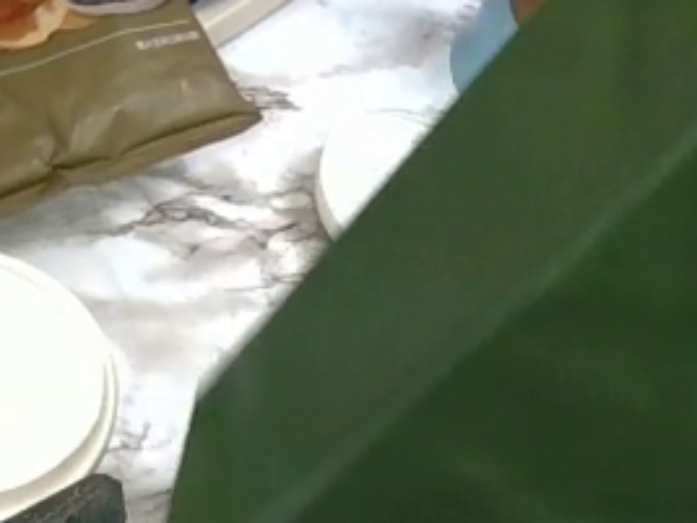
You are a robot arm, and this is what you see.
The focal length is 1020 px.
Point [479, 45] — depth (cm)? 61.0 cm
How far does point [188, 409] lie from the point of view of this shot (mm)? 452 mm
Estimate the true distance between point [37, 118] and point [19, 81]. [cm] 1.7 cm
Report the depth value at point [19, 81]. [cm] 43.2 cm
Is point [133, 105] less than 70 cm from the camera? yes
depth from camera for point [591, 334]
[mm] 192 mm
